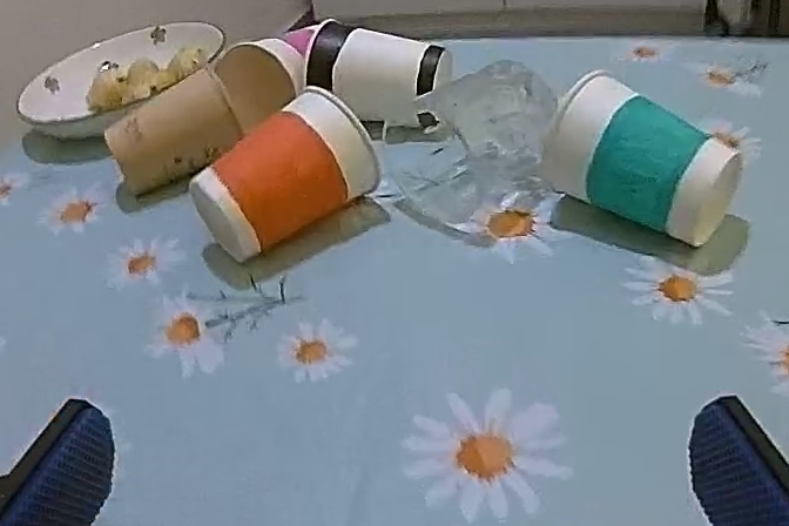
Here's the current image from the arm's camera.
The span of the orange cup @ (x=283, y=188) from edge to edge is 0.063 m.
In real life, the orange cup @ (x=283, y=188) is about 0.102 m long.
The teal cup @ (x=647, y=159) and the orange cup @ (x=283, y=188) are 0.192 m apart.
